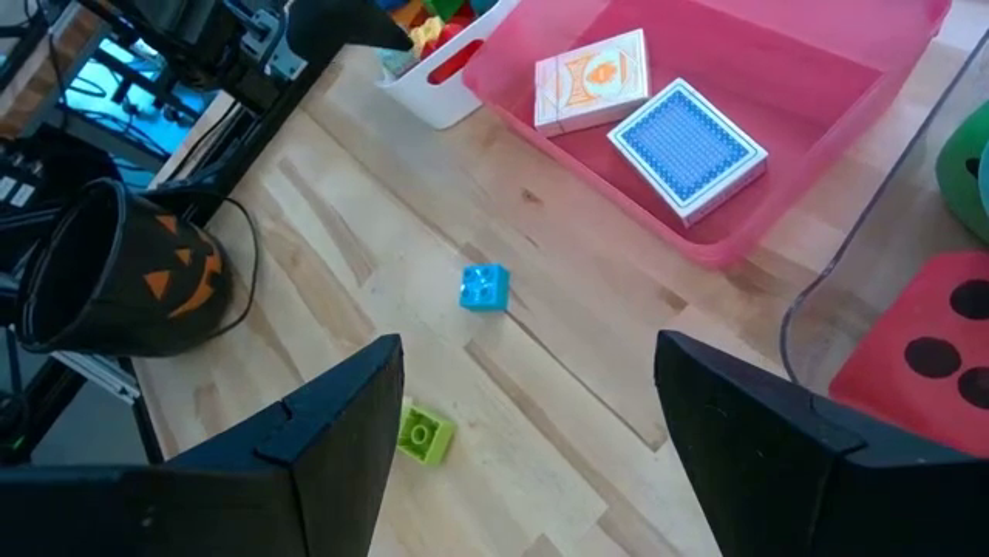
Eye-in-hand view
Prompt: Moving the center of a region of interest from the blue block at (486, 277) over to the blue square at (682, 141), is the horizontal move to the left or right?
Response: right

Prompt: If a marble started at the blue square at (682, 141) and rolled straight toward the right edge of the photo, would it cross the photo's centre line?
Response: no

